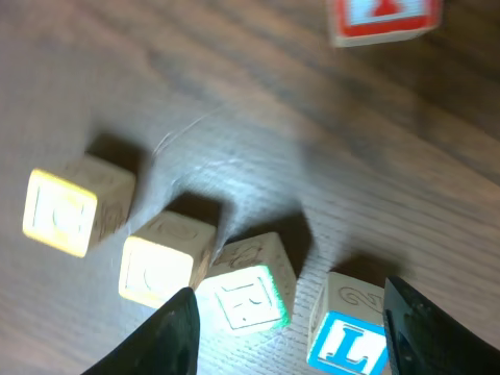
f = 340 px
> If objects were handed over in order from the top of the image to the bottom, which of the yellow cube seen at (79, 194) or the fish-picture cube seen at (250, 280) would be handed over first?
the yellow cube
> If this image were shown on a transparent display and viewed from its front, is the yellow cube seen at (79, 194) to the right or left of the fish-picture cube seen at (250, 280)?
left
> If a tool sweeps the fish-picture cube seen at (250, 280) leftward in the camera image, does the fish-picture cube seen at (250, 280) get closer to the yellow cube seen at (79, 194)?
yes
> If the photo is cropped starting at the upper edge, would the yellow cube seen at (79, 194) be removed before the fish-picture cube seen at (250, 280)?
yes
